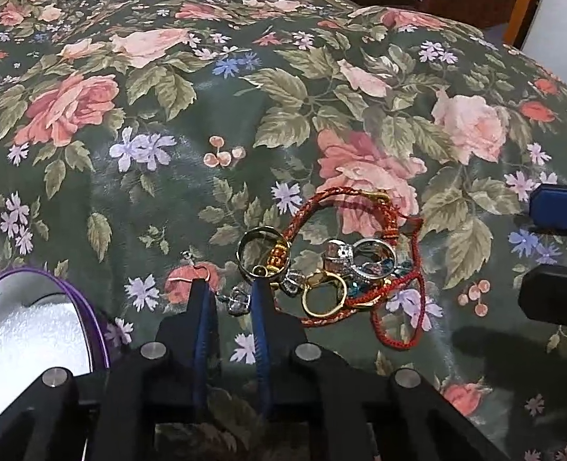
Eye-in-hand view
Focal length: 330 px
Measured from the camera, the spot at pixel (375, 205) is 149 mm away.
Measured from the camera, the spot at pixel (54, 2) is 341 mm away.
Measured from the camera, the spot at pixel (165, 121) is 134 mm away.
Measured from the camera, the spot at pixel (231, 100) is 147 mm away.
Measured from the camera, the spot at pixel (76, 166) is 120 mm away.
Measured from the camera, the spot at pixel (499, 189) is 131 mm away.
